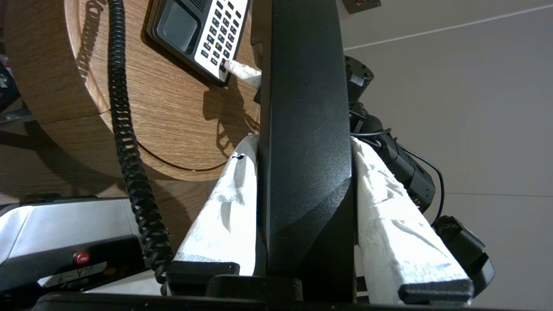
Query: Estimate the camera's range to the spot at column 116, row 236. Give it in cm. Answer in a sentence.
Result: The spot at column 116, row 236 appears at a camera distance of 67.0 cm.
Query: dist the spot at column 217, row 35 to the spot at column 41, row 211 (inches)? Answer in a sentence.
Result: The Euclidean distance from the spot at column 217, row 35 to the spot at column 41, row 211 measures 19.3 in.
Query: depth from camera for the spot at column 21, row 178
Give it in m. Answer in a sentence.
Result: Measured from the camera, the spot at column 21, row 178 is 0.734 m away.
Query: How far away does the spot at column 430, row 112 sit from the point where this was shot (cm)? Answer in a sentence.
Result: Relative to the camera, the spot at column 430, row 112 sits at a depth of 81.4 cm.
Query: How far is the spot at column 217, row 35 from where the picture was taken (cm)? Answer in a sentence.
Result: The spot at column 217, row 35 lies at roughly 45.4 cm from the camera.
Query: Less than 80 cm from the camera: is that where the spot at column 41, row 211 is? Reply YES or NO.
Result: YES.
